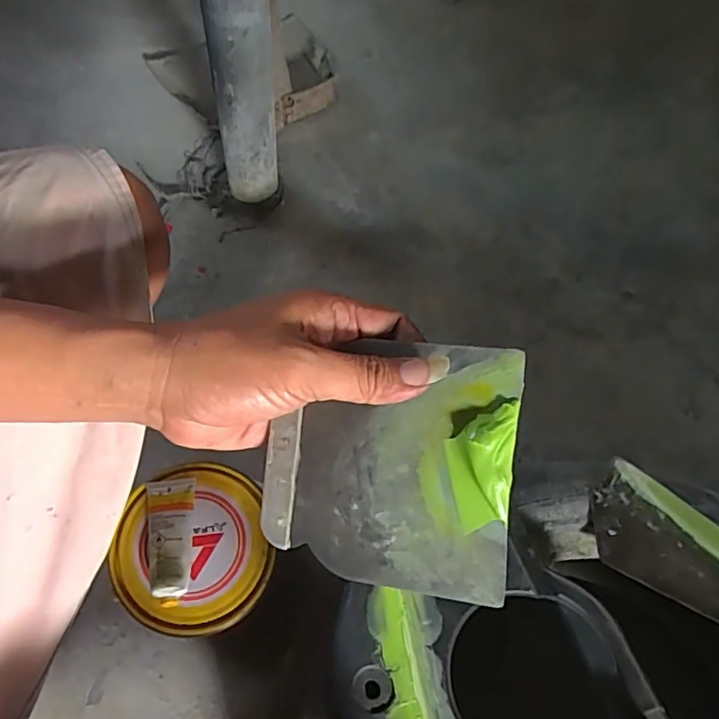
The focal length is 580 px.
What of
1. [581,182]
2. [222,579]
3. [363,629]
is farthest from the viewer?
[581,182]

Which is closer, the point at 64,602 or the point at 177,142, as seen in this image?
the point at 64,602

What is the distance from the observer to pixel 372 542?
0.279 m

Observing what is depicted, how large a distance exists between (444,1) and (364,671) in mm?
1147

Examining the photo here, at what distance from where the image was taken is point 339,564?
0.281 metres

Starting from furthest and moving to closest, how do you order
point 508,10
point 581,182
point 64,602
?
point 508,10
point 581,182
point 64,602

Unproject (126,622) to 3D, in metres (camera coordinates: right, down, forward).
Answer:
(-0.256, 0.290, 0.608)

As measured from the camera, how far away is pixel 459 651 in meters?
0.442

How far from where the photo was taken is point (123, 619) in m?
0.609

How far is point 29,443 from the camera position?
1.092ft

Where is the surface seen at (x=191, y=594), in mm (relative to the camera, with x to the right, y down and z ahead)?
(-144, 202, 479)

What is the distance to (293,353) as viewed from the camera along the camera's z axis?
0.820 feet

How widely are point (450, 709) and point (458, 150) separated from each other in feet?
2.670

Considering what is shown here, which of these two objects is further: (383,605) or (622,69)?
(622,69)

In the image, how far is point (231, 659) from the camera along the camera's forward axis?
0.599 meters

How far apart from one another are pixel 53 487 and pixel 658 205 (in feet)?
2.968

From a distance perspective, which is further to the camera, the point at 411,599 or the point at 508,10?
the point at 508,10

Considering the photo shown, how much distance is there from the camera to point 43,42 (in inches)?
40.62

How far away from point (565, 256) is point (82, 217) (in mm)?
693

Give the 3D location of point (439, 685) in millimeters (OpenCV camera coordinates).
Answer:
(59, 242, 425)

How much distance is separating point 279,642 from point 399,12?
103.7 cm

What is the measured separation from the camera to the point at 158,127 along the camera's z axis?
37.48 inches

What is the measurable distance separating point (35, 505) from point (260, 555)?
0.692 ft
